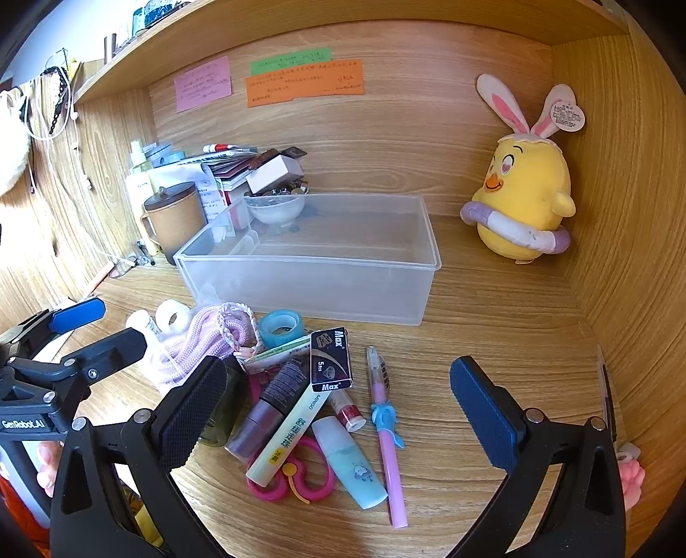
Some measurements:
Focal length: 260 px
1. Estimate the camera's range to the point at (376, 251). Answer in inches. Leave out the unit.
13.8
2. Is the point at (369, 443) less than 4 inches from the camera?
nope
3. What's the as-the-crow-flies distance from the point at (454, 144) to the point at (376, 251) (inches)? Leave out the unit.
8.8
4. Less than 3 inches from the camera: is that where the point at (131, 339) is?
nope
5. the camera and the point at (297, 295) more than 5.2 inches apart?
yep
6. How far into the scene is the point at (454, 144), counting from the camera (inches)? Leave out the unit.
13.8
